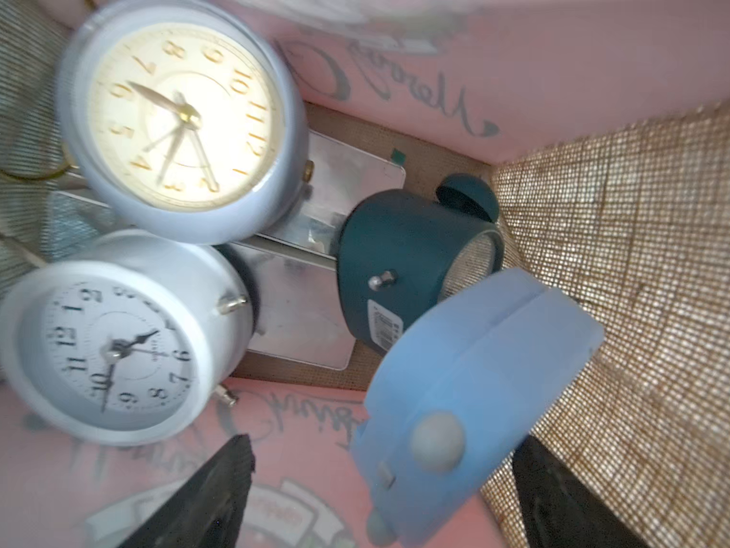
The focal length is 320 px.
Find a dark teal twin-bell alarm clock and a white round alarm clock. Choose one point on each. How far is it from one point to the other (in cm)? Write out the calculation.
Dark teal twin-bell alarm clock: at (397, 256), depth ≈ 13.3 cm
White round alarm clock: at (125, 325), depth ≈ 13.8 cm
Offset across the image ≈ 11.9 cm
Depth offset = 13.8 - 13.3 = 0.5 cm
Straight-line distance = sqrt(offset across the image^2 + depth offset^2) = sqrt(11.9^2 + 0.5^2) = 11.9 cm
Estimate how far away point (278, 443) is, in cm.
15.9
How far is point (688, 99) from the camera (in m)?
0.10
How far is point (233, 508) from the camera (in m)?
0.08
